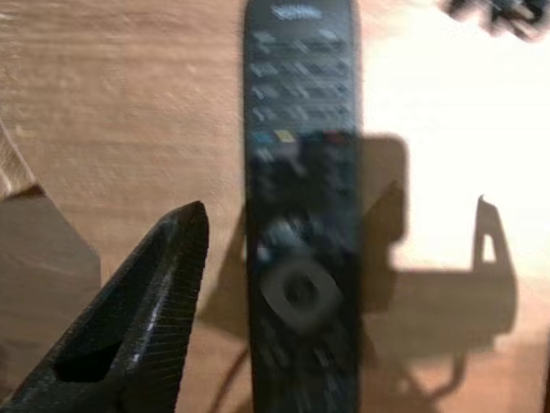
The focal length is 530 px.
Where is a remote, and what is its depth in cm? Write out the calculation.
Pixel: (302, 211)
Opposite edges: (245, 220), (361, 218)
Apparent size = sqrt((361 - 245)**2 + (220 - 218)**2) = 116 px
Real size ~ 4.8 cm
Distance from the camera = focal length * real size / apparent size = 530 * 4.8 / 116 = 21.9 cm
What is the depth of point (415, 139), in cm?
22.6
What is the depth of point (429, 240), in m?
0.23
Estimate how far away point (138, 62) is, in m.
0.24
